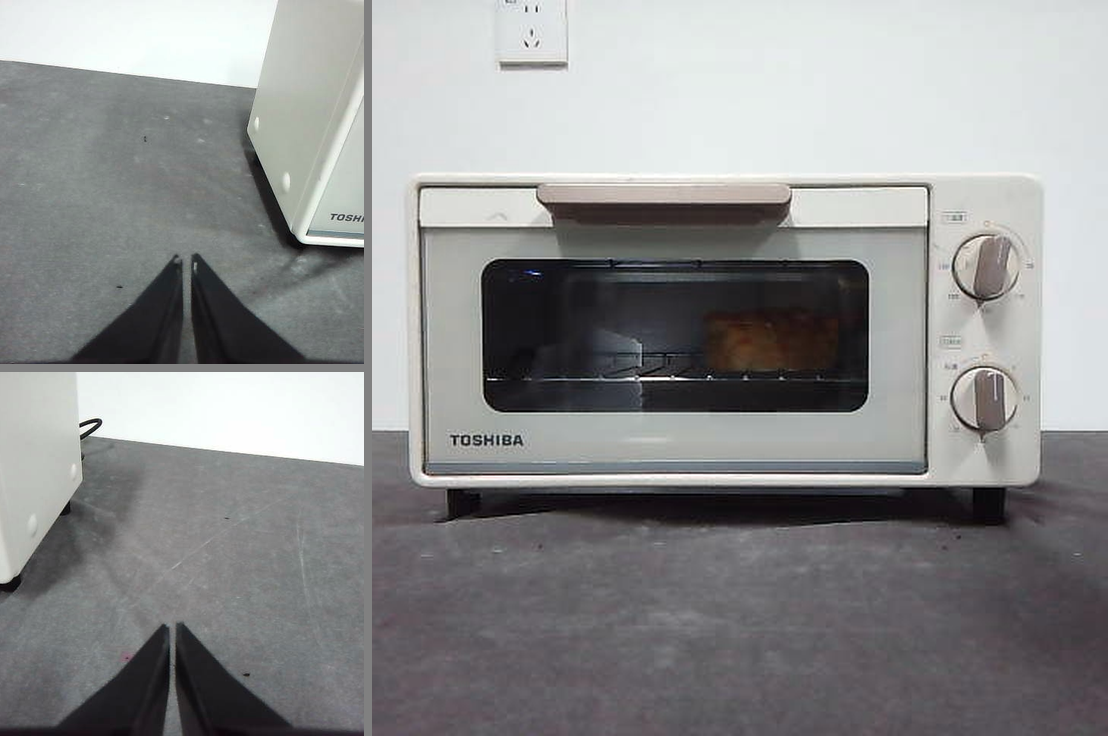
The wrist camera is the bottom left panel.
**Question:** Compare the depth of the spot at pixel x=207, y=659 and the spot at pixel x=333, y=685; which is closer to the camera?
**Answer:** the spot at pixel x=207, y=659

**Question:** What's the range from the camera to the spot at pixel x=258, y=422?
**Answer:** 25.4 inches

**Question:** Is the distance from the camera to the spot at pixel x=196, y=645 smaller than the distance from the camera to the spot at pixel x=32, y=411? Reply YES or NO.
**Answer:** YES

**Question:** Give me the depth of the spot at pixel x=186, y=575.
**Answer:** 13.5 inches

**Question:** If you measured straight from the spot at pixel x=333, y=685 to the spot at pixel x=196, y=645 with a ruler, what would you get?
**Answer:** 7.8 inches

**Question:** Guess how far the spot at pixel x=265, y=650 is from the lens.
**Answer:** 10.8 inches

